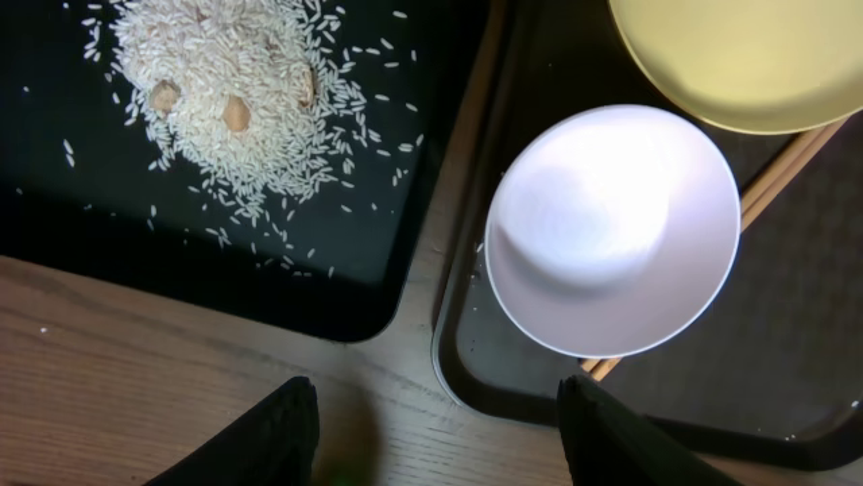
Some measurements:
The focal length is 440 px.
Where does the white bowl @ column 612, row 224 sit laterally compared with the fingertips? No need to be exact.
10cm right
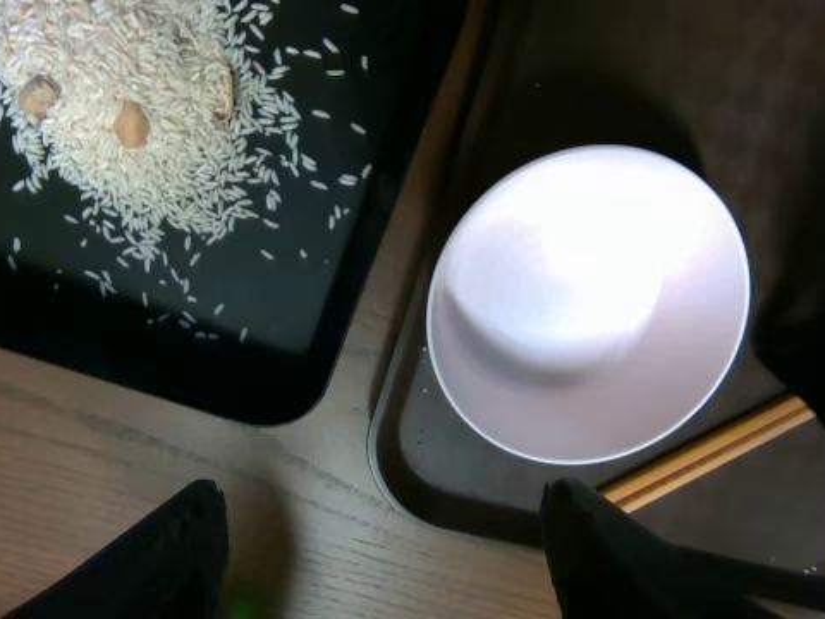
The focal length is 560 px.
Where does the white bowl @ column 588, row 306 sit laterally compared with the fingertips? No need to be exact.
9cm right
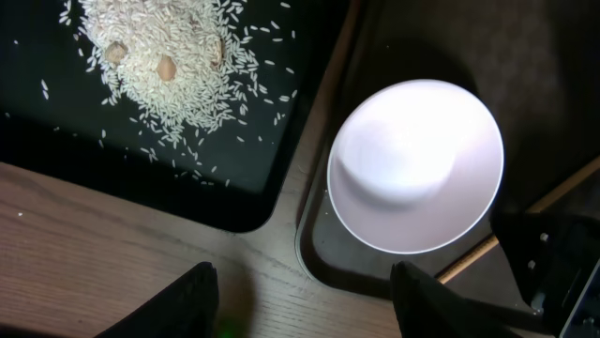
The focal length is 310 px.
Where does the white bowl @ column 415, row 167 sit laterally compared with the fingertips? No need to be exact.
9cm right
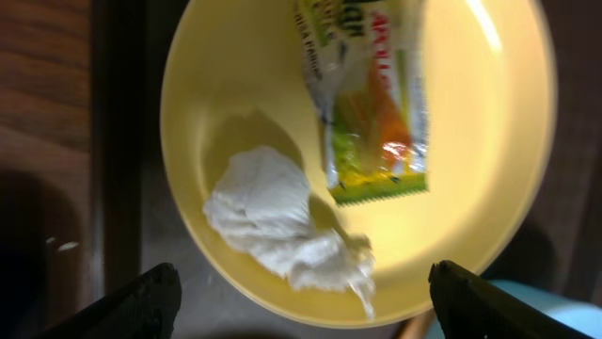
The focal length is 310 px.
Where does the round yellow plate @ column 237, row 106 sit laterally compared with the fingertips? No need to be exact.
3cm left
